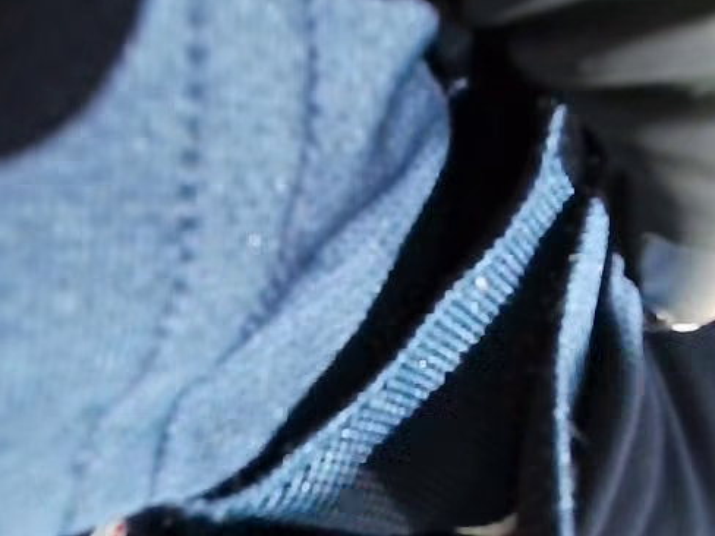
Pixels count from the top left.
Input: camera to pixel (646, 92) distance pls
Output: ~7.4 centimeters
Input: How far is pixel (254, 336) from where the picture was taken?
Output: ~6.3 centimeters
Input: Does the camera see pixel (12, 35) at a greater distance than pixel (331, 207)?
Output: No
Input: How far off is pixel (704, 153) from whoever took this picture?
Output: ~7.3 centimeters
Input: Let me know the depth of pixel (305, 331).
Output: ~6.7 centimeters
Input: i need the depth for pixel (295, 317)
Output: ~6.6 centimeters
